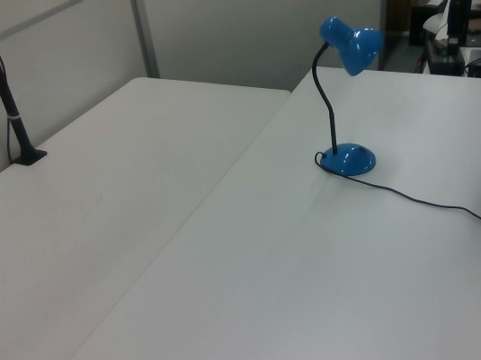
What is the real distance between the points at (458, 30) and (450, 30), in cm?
1.3
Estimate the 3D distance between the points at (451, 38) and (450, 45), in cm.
1.4
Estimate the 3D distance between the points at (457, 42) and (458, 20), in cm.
5.3
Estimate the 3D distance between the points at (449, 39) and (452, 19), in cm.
4.4
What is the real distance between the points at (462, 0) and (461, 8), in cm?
3.1
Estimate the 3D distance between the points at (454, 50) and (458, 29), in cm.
4.9
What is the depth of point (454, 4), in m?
1.007
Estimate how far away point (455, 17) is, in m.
1.016
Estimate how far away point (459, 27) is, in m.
1.021
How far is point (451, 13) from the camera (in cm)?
101.4
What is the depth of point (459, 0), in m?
1.030
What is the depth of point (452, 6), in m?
1.009
